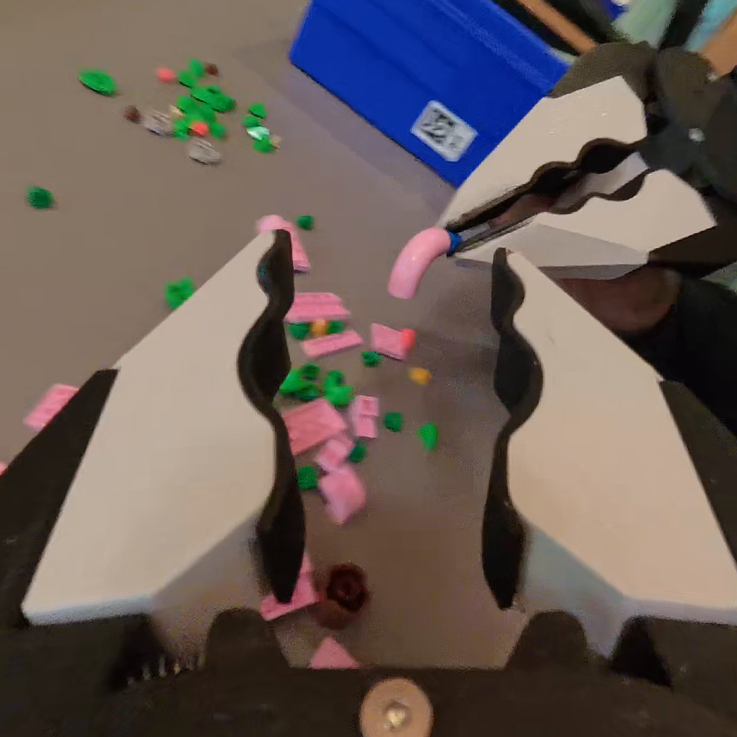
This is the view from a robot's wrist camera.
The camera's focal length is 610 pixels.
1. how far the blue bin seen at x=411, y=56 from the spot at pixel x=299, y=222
19 cm.
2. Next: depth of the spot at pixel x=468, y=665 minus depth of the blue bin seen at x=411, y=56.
-21 cm.
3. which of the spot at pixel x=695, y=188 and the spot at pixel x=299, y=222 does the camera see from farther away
The spot at pixel x=299, y=222.
